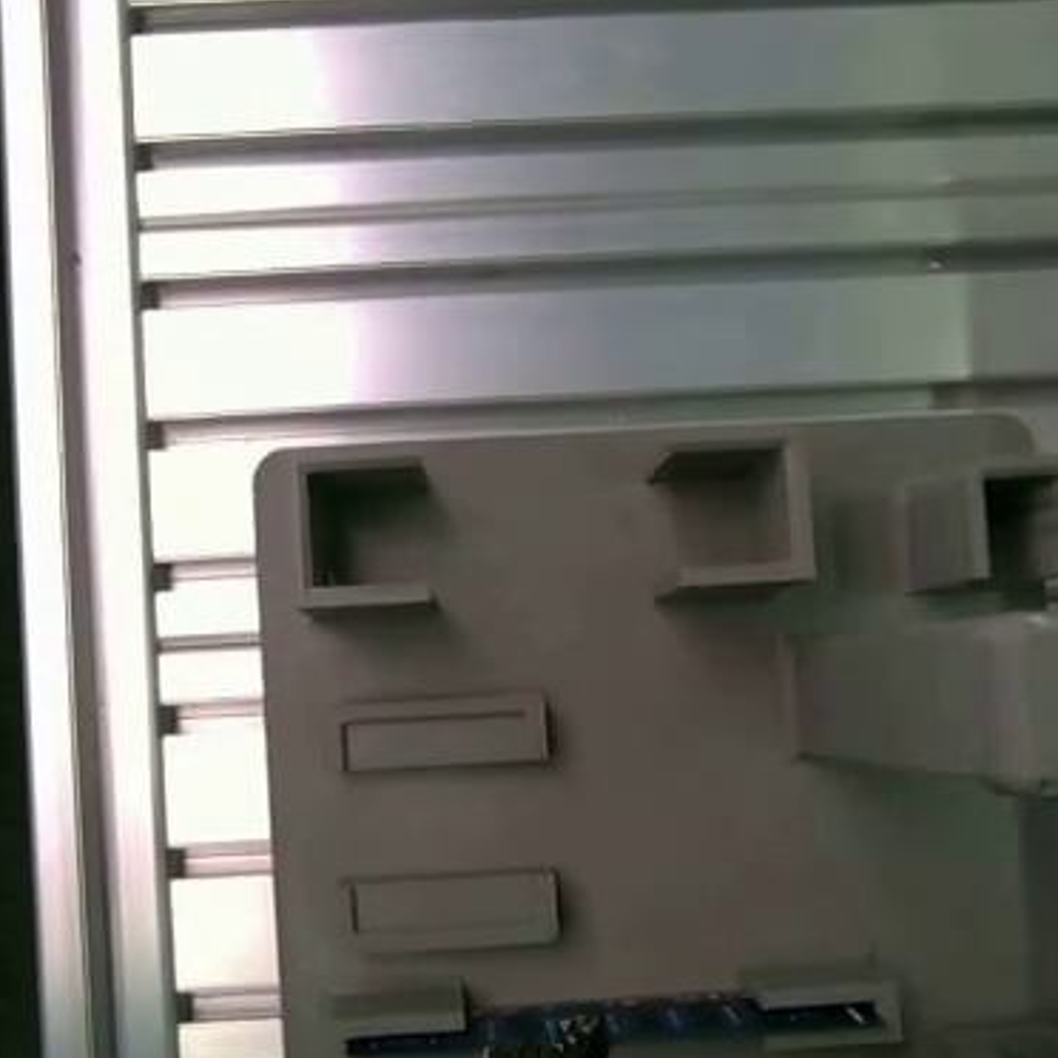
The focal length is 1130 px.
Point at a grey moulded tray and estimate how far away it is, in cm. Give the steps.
Position in the image: (672, 732)
Edge pixels: (273, 824), (1035, 799)
Apparent size = √((1035 - 273)² + (824 - 799)²) = 762 px
Real size ≈ 20.9 cm
Distance = focal length · real size / apparent size = 1130 · 20.9 / 762 = 31.0 cm
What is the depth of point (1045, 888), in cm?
30.9
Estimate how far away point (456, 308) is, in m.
0.315
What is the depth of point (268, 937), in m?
0.308
